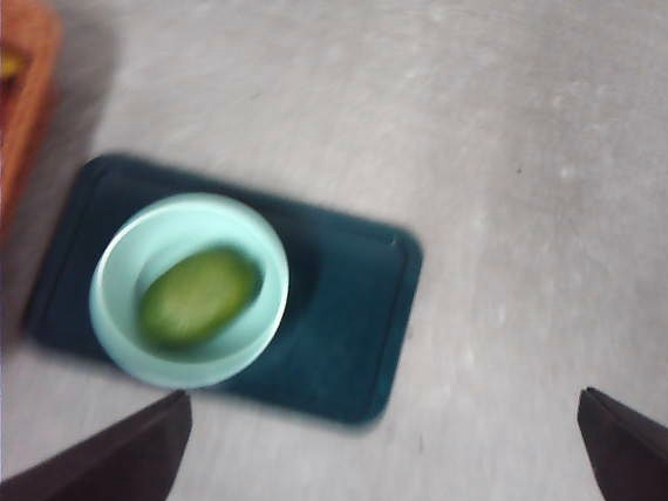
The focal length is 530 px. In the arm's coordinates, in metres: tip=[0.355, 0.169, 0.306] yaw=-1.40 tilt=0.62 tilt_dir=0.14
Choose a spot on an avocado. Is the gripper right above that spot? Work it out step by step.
Avocado: pixel (200, 296)
Spot straight below the gripper: (373, 412)
Gap right in the picture ≈ -0.114 m
Gap up in the picture ≈ 0.072 m
Picture right, in the arm's axes = (cos(yaw), sin(yaw)) = (cos(-1.40), sin(-1.40)) = (0.170, -0.985)
Picture up, in the arm's axes = (-sin(yaw), cos(yaw)) = (0.985, 0.170)
Move = gap right × picture right + gap up × picture up = -0.114 × (0.170, -0.985) + 0.072 × (0.985, 0.170) = (0.052, 0.125) m
Goal = tip + move = (0.355, 0.169) + (0.052, 0.125) = (0.407, 0.294) m
Length of the move = √(0.052² + 0.125²) = 0.135 m
Lined up (within 0.02 m)? 0.135 ≥ 0.02, so no
